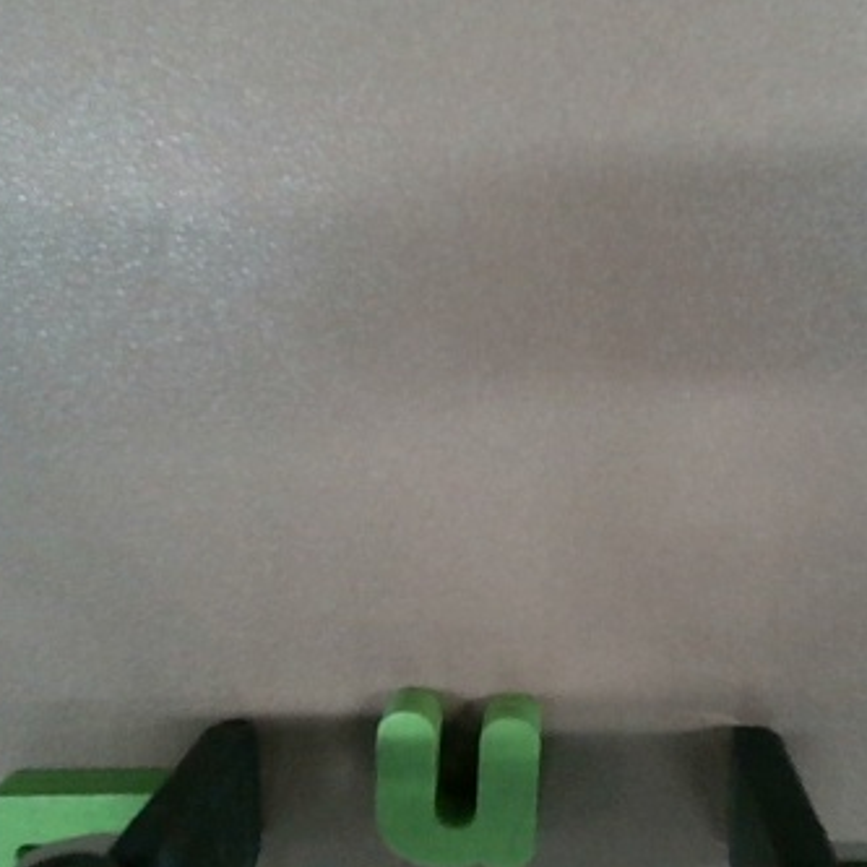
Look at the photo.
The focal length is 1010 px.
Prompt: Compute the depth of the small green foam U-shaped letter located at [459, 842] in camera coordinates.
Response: About 14.5 cm

